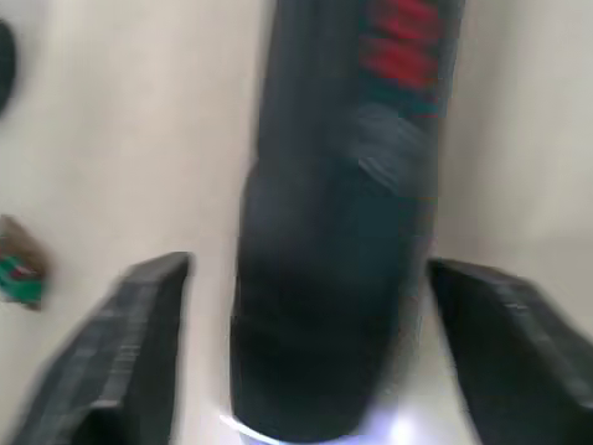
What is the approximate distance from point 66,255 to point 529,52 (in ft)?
0.551

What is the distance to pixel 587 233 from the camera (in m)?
0.094

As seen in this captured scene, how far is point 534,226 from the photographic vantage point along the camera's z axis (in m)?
0.098

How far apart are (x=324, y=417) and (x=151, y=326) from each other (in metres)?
0.040

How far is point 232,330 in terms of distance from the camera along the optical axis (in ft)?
0.311

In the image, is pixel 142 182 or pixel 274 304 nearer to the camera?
pixel 274 304

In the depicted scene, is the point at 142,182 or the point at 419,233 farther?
the point at 142,182

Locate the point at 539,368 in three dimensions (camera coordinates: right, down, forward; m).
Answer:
(0.033, 0.020, 0.067)

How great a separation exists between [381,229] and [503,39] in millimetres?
51

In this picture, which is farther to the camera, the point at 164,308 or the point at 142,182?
the point at 142,182

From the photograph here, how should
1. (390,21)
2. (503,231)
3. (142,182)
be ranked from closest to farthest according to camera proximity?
(390,21), (503,231), (142,182)

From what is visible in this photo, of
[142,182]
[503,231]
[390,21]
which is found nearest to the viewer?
[390,21]

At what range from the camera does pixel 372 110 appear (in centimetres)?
7.8

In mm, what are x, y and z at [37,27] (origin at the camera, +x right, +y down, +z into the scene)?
(-109, -82, 198)

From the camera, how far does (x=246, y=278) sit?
0.089 meters

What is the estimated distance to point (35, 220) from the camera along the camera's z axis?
0.197m

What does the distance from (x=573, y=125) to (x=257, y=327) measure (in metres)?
0.072

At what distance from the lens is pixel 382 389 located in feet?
0.312

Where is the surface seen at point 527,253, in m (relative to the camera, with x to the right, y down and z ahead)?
(0.046, 0.006, 0.099)

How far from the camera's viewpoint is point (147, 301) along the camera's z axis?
0.247 ft

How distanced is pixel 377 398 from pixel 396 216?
38 mm

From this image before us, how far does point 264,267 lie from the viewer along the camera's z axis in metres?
0.086

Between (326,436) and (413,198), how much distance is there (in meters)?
0.049
